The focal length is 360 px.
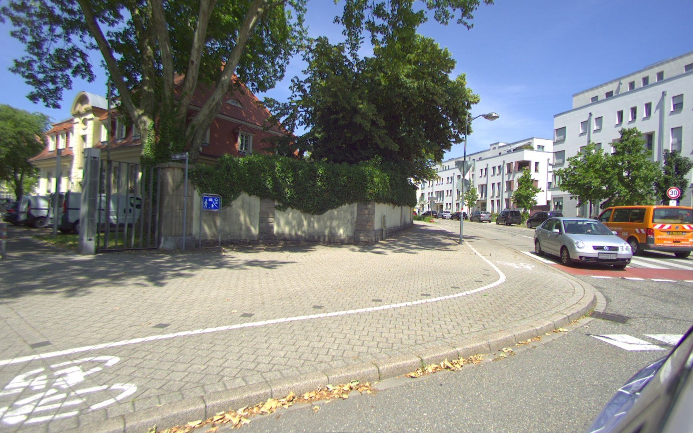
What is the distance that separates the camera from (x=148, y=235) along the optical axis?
14.0m

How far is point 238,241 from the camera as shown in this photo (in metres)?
13.8

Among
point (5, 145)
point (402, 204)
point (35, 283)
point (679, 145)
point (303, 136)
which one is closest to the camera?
point (35, 283)

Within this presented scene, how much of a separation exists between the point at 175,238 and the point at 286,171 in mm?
4665

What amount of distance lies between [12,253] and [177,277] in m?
6.41

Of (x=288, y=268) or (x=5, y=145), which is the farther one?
(x=5, y=145)

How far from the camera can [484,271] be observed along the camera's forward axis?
8.79 metres

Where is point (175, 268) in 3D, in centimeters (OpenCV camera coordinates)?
(-390, 126, 841)

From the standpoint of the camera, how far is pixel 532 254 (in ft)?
42.9

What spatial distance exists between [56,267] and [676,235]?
1932 cm

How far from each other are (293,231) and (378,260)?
5.23 meters

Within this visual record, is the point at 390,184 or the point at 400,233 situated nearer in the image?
the point at 390,184

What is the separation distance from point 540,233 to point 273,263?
1010 centimetres

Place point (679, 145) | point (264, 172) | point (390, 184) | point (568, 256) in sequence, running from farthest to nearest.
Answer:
point (679, 145) > point (390, 184) > point (264, 172) > point (568, 256)

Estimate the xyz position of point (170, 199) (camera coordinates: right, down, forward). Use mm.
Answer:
(-5821, -418, 12135)

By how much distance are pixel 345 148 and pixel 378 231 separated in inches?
217

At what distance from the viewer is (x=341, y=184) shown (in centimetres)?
1438

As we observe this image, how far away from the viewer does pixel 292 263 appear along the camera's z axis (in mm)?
9524

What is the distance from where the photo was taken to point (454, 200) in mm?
77961

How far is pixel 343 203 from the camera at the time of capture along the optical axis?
1464 cm

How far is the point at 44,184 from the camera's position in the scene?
3229cm

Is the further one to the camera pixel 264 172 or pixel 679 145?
pixel 679 145

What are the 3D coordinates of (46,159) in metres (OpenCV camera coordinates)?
(-25.21, -4.32, 30.58)
